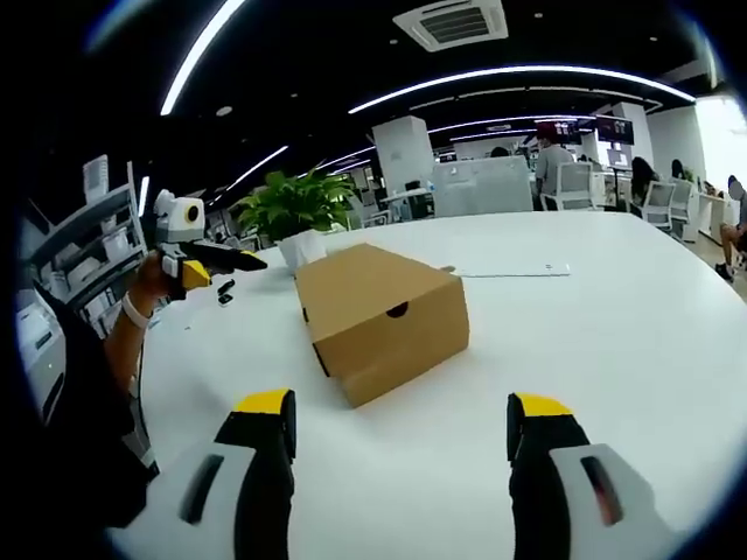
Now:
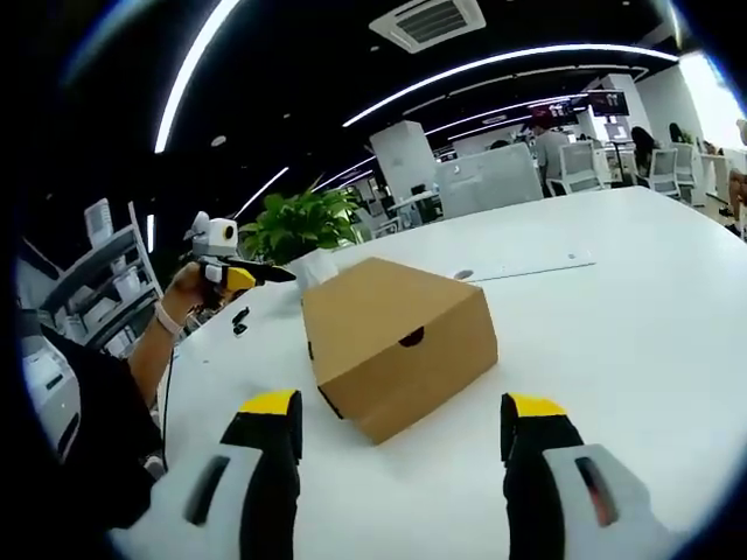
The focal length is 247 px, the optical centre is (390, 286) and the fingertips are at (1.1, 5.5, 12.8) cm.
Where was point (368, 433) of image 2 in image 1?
[350, 394]
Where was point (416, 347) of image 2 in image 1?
[400, 318]
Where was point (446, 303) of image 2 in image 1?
[429, 286]
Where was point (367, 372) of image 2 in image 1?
[356, 335]
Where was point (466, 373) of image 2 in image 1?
[440, 352]
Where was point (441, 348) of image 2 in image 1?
[421, 324]
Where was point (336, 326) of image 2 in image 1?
[329, 297]
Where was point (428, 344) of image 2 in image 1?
[411, 319]
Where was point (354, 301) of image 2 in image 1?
[346, 278]
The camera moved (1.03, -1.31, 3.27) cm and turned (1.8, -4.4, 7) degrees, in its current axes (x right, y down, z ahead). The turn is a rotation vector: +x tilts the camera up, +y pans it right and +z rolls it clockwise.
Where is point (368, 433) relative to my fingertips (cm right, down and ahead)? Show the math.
In image 1: (350, 394)
Lens distortion: too large to triangulate
Depth: about 19.0 cm
Right of the camera: about -2.0 cm
Down from the camera: about 13.0 cm
Offset = (right, down, depth) - fingertips = (-2.0, 13.0, 19.0) - (1.1, 5.5, 12.8) = (-3.1, 7.5, 6.2) cm
Between the fingers? no
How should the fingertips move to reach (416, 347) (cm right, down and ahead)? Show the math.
In image 1: (400, 318)
Lens distortion: too large to triangulate
Depth: about 18.9 cm
Right of the camera = (x - centre x) * depth / focal length = (416 - 390) * 18.9 / 247 = 2.0 cm
Down from the camera = (y - centre y) * depth / focal length = (347 - 286) * 18.9 / 247 = 4.7 cm
Offset = (right, down, depth) - fingertips = (2.0, 4.7, 18.9) - (1.1, 5.5, 12.8) = (0.9, -0.8, 6.1) cm
Between the fingers? no
